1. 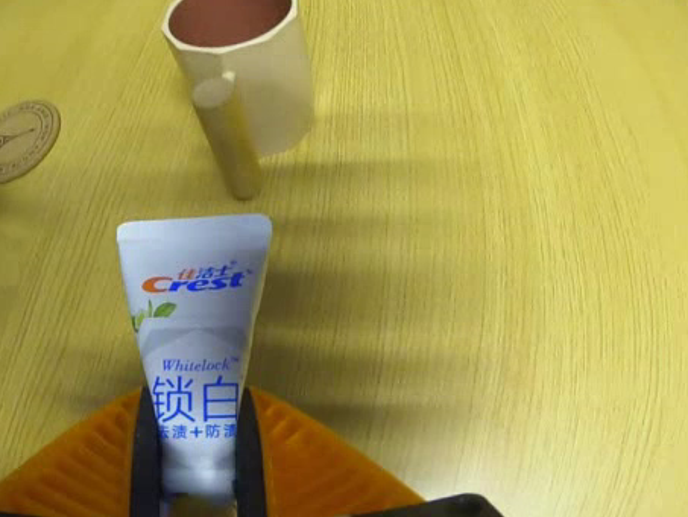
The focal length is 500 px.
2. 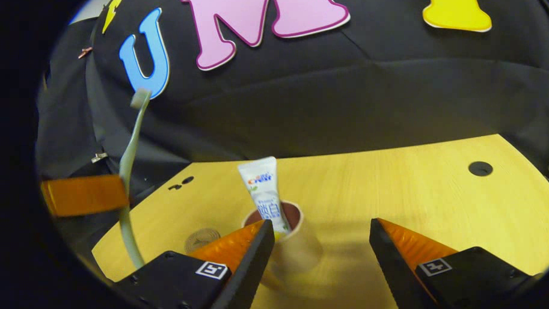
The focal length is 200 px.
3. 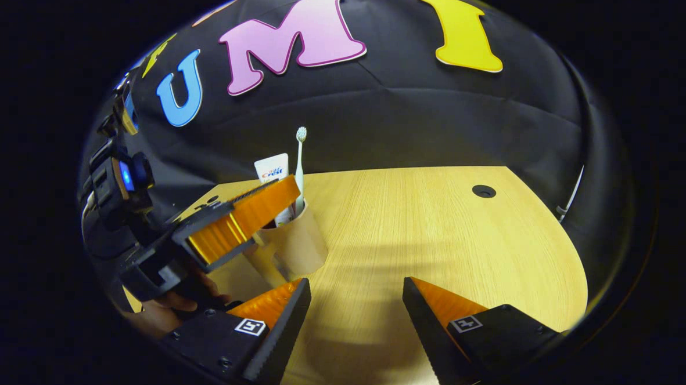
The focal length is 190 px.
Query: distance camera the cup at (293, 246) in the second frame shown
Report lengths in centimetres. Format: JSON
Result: {"answer_cm": 18}
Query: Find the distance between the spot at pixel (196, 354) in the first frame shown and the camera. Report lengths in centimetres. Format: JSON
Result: {"answer_cm": 13}
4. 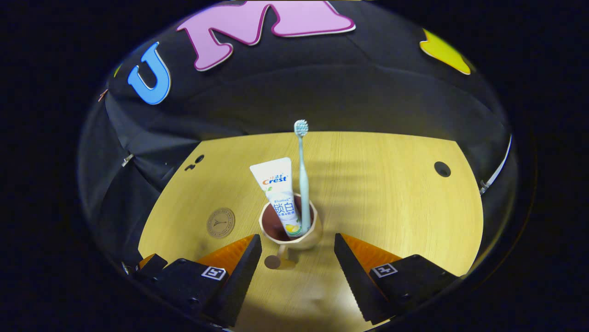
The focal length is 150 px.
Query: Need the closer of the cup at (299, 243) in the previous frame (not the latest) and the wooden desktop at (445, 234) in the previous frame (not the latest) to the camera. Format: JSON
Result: {"answer": "cup"}
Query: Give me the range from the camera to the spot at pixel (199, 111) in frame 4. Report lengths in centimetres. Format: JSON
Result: {"answer_cm": 41}
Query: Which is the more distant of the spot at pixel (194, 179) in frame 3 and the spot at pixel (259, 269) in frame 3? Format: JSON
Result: {"answer": "spot at pixel (194, 179) in frame 3"}
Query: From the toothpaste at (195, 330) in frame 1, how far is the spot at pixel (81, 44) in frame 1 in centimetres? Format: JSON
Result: {"answer_cm": 42}
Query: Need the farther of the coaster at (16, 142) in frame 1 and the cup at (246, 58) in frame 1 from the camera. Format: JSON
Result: {"answer": "coaster"}
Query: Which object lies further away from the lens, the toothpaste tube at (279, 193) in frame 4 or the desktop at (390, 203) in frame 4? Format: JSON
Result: {"answer": "desktop"}
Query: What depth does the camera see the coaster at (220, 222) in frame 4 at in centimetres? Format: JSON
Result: {"answer_cm": 32}
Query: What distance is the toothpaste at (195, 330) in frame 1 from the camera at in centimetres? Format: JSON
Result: {"answer_cm": 13}
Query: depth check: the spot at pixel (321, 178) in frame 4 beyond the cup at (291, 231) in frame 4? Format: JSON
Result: {"answer": true}
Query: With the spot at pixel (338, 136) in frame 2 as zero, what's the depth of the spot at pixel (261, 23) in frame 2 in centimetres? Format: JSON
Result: {"answer_cm": -13}
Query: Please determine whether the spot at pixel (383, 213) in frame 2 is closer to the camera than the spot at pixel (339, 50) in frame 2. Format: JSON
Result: {"answer": true}
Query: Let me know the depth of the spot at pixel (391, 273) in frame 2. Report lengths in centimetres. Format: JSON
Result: {"answer_cm": 7}
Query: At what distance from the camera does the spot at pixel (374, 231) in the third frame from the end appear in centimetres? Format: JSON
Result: {"answer_cm": 12}
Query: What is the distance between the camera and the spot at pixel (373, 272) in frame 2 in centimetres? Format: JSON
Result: {"answer_cm": 17}
